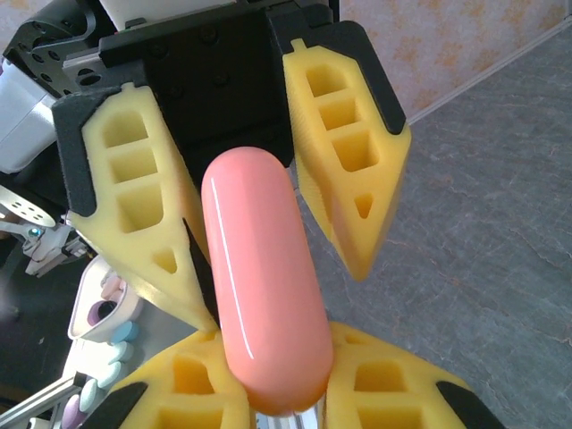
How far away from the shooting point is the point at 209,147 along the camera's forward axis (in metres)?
0.140

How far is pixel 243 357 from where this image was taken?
6.1 centimetres

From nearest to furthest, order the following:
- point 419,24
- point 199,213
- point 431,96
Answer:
point 199,213, point 419,24, point 431,96

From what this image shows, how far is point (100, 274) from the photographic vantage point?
0.902 metres

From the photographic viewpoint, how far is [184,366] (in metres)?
0.069

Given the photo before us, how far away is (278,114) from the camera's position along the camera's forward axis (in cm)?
13.6

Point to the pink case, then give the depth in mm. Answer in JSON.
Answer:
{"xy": [264, 295], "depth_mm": 63}

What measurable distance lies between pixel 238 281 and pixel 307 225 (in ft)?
1.959

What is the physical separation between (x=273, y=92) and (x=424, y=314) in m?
0.400

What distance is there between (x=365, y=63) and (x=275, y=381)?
87 mm

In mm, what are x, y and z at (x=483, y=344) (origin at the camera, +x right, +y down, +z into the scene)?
(217, 148, 386)

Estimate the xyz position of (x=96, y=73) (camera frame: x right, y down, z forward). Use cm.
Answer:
(-5.9, -4.2, 10.7)

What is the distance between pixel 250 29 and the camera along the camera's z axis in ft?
0.368

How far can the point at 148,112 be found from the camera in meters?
0.094

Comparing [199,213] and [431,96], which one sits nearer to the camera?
[199,213]

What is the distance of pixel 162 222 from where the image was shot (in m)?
0.080

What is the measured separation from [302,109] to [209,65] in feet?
0.143

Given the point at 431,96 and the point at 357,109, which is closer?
the point at 357,109
